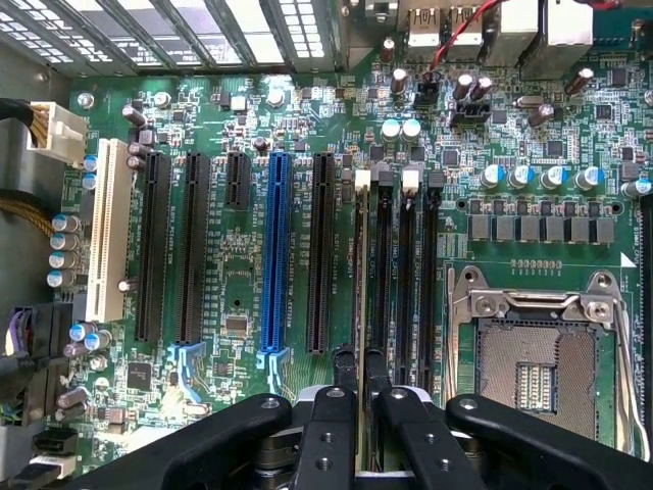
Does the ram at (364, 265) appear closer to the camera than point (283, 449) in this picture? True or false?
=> false
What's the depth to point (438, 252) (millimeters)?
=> about 181mm
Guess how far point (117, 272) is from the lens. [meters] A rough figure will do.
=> about 0.19m
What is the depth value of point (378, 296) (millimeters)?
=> about 179mm
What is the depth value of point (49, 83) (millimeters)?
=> about 202mm
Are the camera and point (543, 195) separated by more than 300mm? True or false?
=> false
